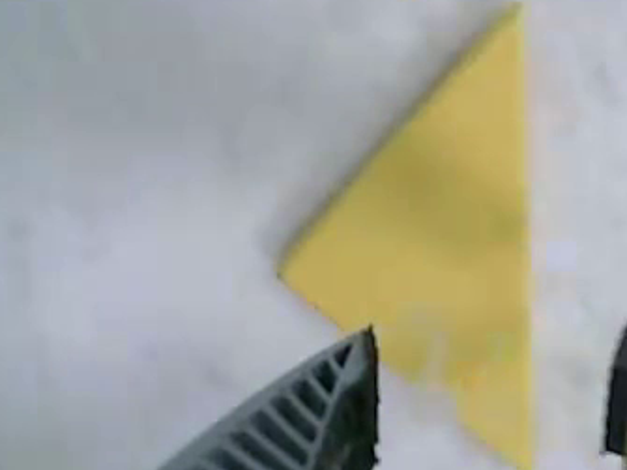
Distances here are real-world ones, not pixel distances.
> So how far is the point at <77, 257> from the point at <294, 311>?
Around 4.5 cm
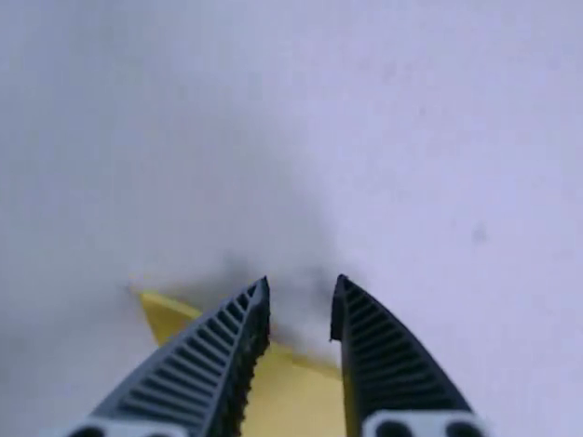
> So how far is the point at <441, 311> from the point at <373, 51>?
Around 9.2 cm
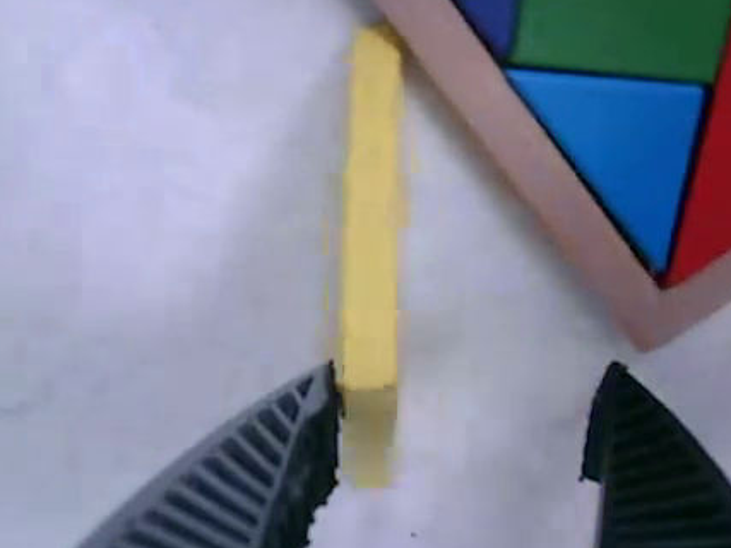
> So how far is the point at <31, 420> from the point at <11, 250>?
Around 3.9 cm
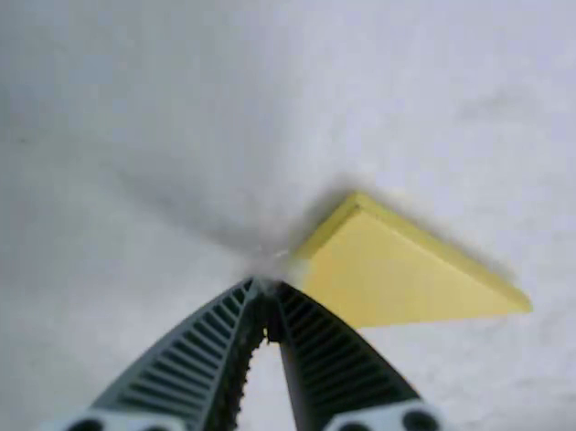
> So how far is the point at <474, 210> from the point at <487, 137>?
Around 2.2 cm
